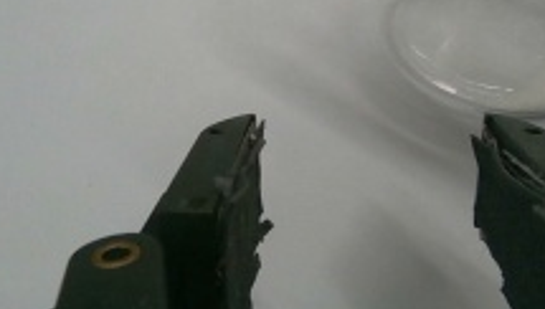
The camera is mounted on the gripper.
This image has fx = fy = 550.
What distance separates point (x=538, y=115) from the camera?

145 millimeters

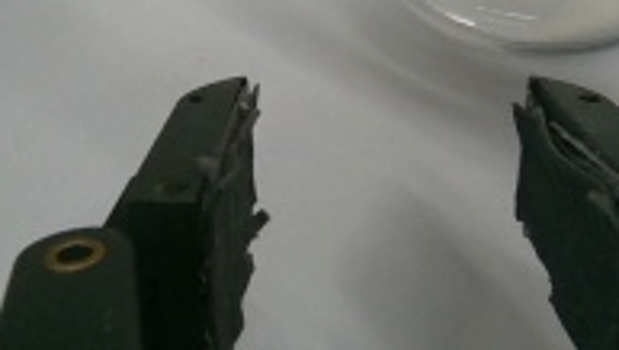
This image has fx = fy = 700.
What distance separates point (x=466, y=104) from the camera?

147 millimeters

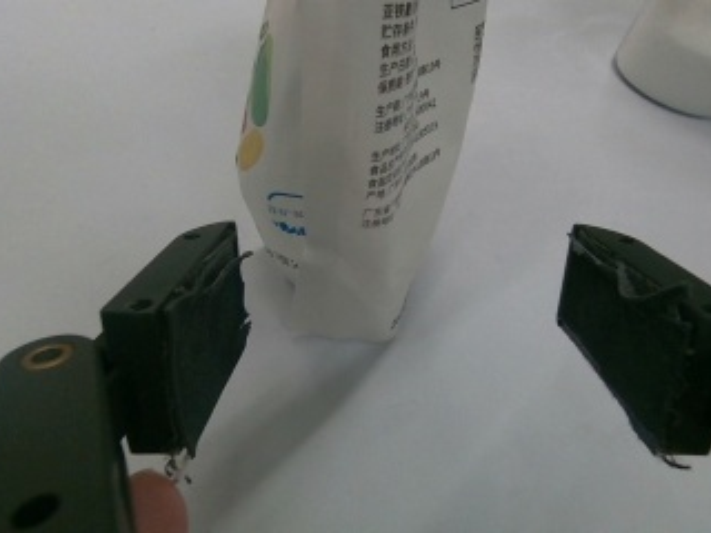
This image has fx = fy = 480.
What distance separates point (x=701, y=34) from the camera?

246 millimeters

